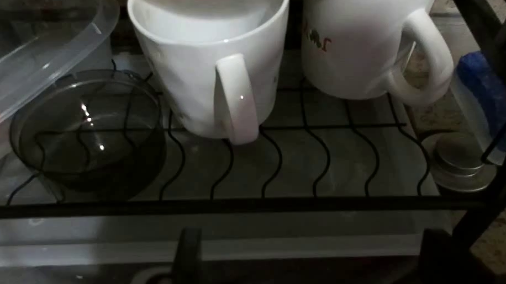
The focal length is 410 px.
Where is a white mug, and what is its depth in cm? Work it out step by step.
Position in the image: (356, 27)
Edges: (301, 51), (449, 51)
Size in pixels = 449 - 301 = 148 px
Real size ≈ 11.2 cm
Distance from the camera = focal length × real size / size in pixels = 410 × 11.2 / 148 = 31.0 cm
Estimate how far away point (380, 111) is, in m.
0.337
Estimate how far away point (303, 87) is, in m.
0.357
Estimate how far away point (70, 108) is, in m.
0.322
